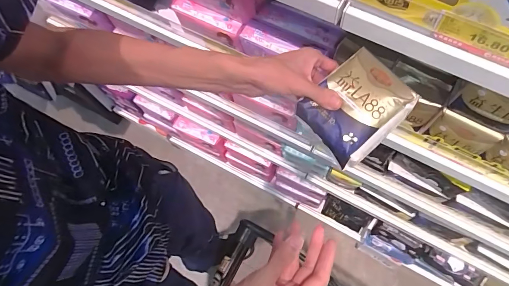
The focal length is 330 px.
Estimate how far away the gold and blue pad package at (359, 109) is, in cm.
38.7
